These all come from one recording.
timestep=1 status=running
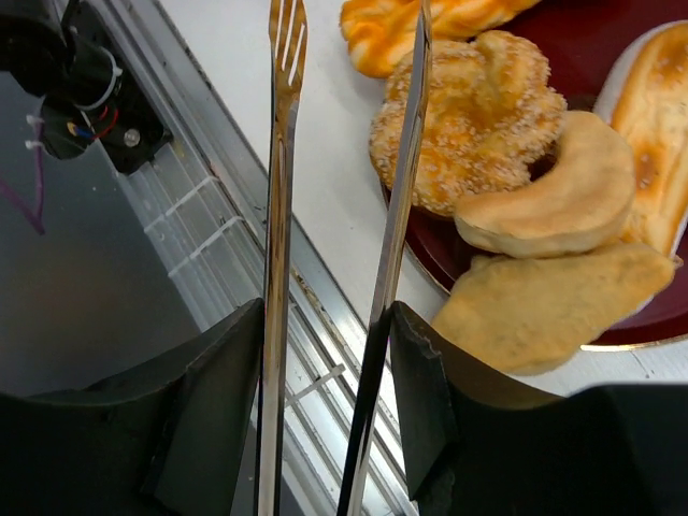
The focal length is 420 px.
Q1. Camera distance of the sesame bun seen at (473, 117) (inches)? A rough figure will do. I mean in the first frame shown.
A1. About 11 in.

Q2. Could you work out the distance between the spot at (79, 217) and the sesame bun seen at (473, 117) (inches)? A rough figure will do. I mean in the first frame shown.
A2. About 16 in.

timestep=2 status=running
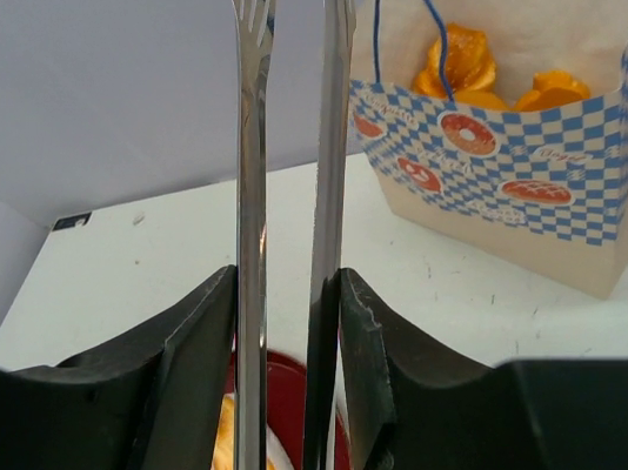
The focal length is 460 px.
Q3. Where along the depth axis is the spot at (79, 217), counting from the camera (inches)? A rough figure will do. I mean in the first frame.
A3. About 18 in.

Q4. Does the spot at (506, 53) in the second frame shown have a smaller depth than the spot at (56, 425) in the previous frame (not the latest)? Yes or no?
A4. No.

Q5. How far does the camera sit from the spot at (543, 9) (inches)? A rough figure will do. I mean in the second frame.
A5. About 18 in.

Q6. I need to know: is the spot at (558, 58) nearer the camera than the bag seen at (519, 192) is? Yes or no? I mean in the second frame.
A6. No.

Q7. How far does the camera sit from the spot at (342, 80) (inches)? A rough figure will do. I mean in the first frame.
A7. About 15 in.

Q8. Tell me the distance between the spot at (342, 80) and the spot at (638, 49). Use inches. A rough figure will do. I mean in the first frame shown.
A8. About 9 in.

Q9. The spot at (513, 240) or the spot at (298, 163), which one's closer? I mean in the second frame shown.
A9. The spot at (513, 240).

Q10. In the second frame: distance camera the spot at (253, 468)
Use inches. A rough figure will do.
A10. About 5 in.

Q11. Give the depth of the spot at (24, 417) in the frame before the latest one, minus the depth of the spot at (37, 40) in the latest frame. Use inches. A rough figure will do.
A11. -24 in.

